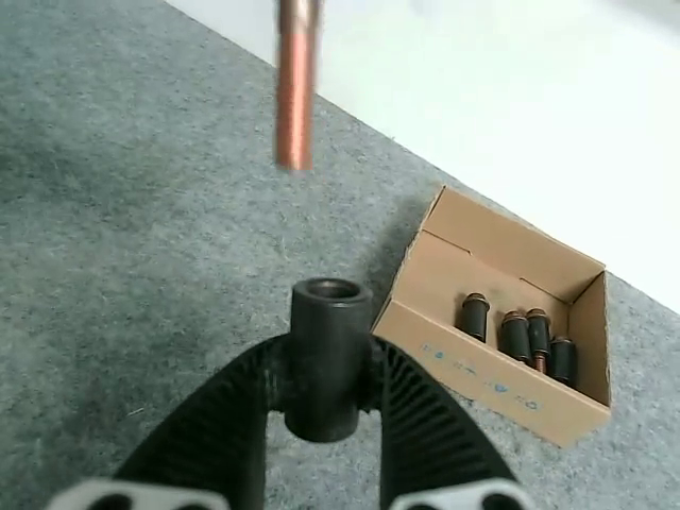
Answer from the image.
> I want to know how far the spot at (269, 392) is from the camera.
1) 5.0 cm
2) 10.8 cm
3) 23.4 cm
4) 2.3 cm
2
> Quick one: depth of the sleeve near (327, 324)?
1) 2.6 cm
2) 5.3 cm
3) 21.8 cm
4) 10.7 cm
4
> When you look at this picture and think about how far things are from the camera, which would you say is nearer, the spot at (468, 139) or the spot at (390, 402)?
1) the spot at (468, 139)
2) the spot at (390, 402)
2
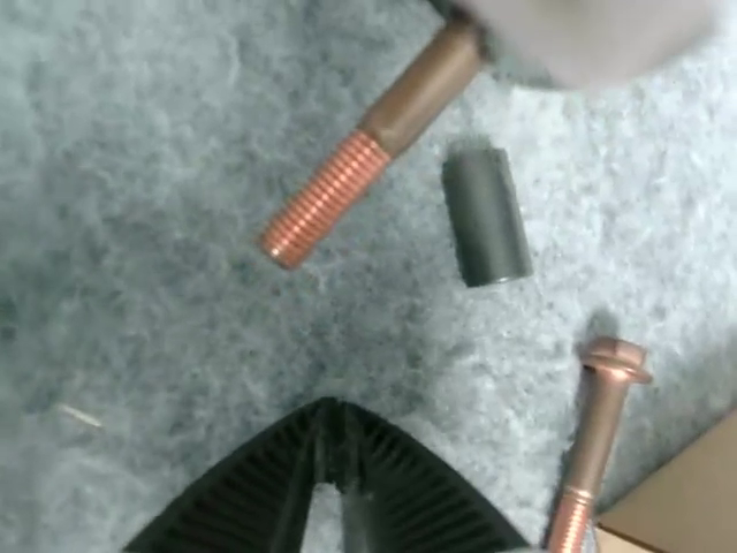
> I want to know how far the spot at (223, 217) is from the camera.
1) 9.8 cm
2) 20.7 cm
1
> Quick one: depth of the sleeve near (486, 226)?
1) 11.5 cm
2) 2.9 cm
3) 5.8 cm
4) 1.5 cm
1
> When you look at this picture and think about how far things are from the camera, which would you say is nearer, the spot at (503, 341) or the spot at (7, 432)?
1) the spot at (7, 432)
2) the spot at (503, 341)
1
